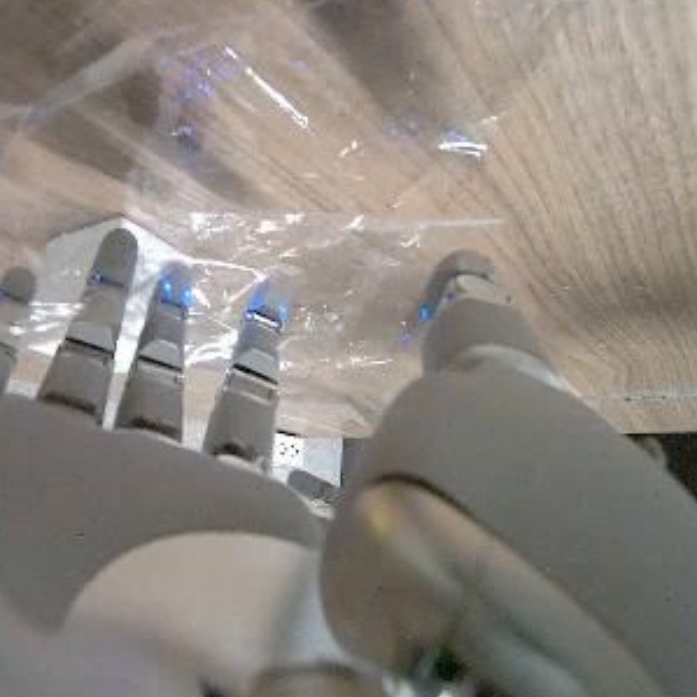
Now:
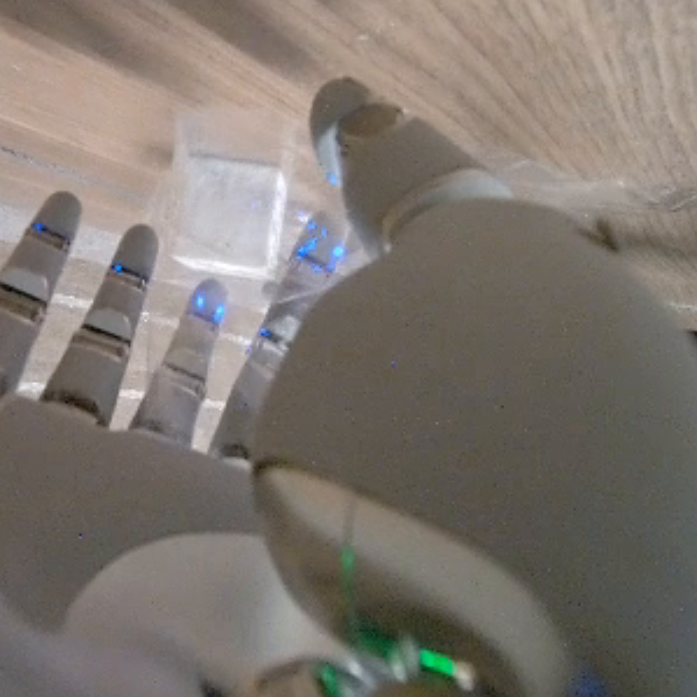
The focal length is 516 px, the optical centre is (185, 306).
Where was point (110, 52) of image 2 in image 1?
out of view
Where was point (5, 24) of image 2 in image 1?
out of view
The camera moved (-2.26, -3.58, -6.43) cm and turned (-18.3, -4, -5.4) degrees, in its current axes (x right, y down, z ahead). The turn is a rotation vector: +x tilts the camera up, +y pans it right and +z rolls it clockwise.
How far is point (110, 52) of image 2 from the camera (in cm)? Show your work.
Match in image 1: out of view, so can't triangulate
Estimated depth ≈ 18.4 cm
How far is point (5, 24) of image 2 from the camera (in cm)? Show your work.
Match in image 1: out of view, so can't triangulate
Estimated depth ≈ 17.8 cm
